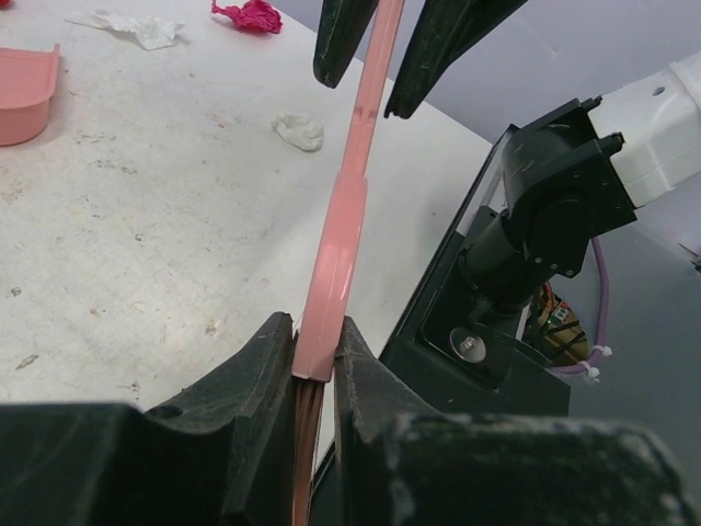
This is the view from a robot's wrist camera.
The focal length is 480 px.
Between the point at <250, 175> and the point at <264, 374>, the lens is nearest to the point at <264, 374>.
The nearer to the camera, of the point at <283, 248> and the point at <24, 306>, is the point at <24, 306>.
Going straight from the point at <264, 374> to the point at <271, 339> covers 0.9 inches.
